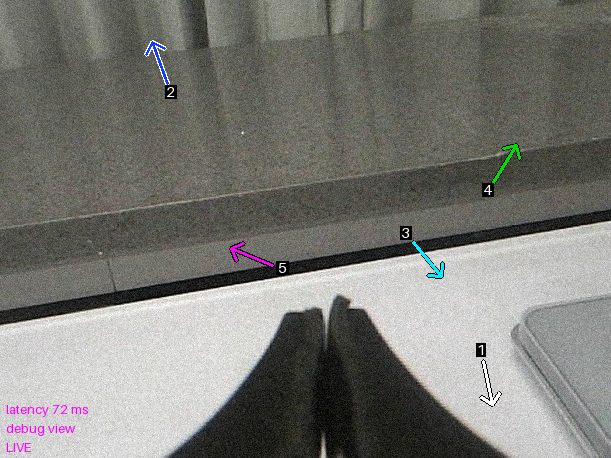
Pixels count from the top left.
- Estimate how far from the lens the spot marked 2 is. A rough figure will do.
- 1120 mm
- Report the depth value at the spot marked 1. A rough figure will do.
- 440 mm
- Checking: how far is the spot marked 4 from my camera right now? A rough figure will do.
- 600 mm
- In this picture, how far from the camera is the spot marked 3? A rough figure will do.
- 583 mm
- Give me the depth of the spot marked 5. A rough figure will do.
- 589 mm
